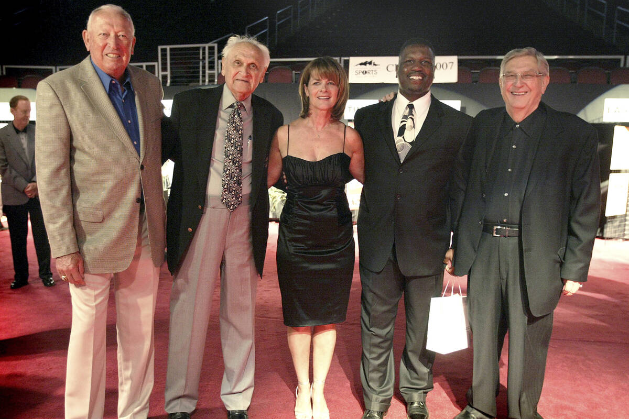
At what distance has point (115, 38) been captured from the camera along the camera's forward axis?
6.97 ft

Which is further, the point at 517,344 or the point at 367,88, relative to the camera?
the point at 367,88

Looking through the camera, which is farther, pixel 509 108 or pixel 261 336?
pixel 261 336

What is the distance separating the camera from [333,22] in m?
14.5

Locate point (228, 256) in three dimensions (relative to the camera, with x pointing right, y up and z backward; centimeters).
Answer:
(-42, -23, -250)

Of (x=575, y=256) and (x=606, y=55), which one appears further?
(x=606, y=55)

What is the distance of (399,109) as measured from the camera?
252cm

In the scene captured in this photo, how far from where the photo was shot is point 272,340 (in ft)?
12.0

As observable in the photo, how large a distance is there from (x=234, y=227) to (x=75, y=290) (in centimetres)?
74

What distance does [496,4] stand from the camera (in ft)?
45.4

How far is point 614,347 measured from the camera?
12.0 ft

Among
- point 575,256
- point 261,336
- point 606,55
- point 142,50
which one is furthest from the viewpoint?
point 142,50

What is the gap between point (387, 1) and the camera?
14.3 m

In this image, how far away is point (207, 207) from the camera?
241cm

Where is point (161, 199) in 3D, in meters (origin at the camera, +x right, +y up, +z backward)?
(-0.71, 0.04, -2.37)

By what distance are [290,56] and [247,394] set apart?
11.7m

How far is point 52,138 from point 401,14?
13.3m

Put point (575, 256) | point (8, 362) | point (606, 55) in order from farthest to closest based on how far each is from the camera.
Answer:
point (606, 55) > point (8, 362) > point (575, 256)

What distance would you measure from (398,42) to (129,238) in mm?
11682

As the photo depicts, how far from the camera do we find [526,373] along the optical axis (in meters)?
2.42

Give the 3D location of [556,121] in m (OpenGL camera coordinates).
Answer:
(1.09, 0.39, -2.31)

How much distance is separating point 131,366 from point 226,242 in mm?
711

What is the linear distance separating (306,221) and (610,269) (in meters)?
5.29
